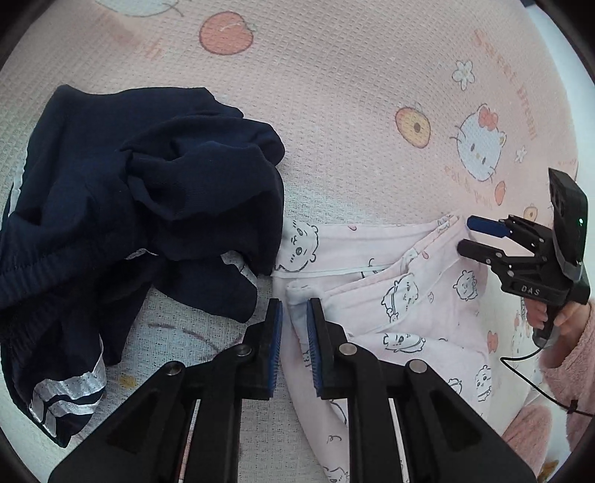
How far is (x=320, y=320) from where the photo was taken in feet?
0.290

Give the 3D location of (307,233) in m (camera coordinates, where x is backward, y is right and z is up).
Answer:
(-0.134, 0.007, 0.007)

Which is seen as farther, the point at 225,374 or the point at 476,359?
the point at 476,359

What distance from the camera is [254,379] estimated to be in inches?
2.37

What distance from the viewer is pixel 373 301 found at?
0.439ft

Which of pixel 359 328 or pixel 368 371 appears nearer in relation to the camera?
pixel 368 371

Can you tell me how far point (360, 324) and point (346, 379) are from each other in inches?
2.92

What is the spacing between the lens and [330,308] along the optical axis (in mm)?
124

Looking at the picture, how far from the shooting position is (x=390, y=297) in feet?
0.457

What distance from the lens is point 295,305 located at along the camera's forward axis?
0.388 feet

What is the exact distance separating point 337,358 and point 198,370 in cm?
4.6

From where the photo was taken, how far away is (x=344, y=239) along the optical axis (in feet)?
0.469

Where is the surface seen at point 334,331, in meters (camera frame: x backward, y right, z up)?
(-0.083, 0.015, -0.033)

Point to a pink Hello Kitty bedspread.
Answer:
(334, 93)

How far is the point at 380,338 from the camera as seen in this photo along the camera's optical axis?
0.129 metres

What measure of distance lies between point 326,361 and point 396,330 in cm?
9.5

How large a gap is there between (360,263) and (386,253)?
2.5cm

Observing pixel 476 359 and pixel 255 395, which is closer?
pixel 255 395
